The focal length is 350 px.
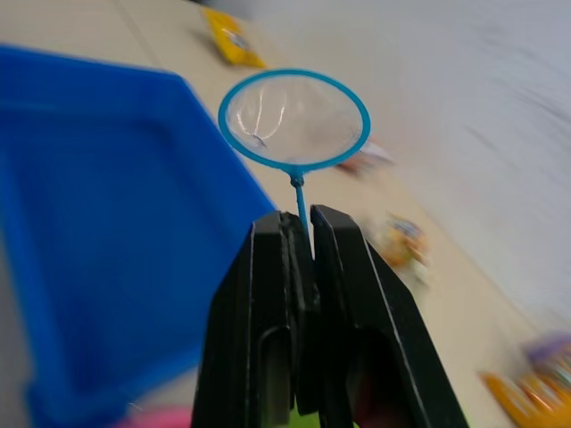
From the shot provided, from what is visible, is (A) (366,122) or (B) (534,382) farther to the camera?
(B) (534,382)

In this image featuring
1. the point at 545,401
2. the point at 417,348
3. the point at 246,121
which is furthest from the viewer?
the point at 545,401

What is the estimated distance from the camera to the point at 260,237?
0.238 feet

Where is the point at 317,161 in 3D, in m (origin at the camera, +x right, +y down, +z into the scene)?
(0.014, -0.022, 0.155)

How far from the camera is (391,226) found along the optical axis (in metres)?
0.468

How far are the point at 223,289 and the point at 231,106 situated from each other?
0.122m

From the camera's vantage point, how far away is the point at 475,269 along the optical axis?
65.7cm

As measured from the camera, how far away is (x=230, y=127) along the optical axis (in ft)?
0.530

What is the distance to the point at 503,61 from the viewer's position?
23.25 inches

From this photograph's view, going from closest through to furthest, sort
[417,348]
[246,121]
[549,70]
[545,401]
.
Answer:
[417,348]
[246,121]
[545,401]
[549,70]

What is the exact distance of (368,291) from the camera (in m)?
0.062

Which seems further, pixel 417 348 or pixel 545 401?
pixel 545 401

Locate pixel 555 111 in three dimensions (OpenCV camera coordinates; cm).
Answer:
(43.6, -16.1, 55.9)

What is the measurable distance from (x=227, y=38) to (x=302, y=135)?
21.99 inches

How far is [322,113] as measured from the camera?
0.576 feet

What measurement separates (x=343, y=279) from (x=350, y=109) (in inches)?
5.21

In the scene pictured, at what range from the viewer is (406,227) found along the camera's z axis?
0.473 metres

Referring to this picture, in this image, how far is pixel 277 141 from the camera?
0.536 feet

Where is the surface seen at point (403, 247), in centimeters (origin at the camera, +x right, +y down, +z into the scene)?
(14.8, 4.6, 44.0)

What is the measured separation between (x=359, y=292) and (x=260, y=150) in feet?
0.350

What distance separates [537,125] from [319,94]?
1.906 ft

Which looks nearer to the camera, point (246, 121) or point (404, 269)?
point (246, 121)

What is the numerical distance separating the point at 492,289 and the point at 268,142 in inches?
25.12
